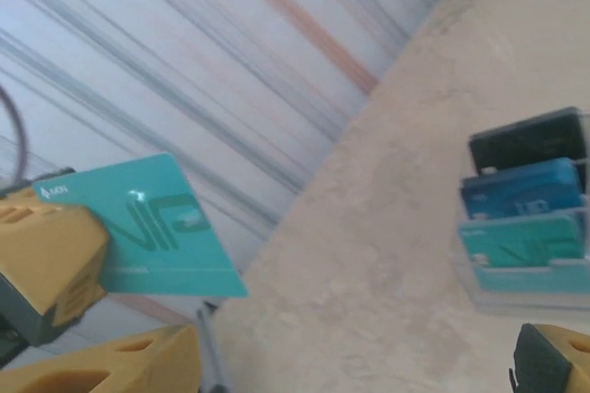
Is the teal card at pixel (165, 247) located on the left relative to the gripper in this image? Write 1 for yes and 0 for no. 1
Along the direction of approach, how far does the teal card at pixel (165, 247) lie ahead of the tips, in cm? 6 cm.
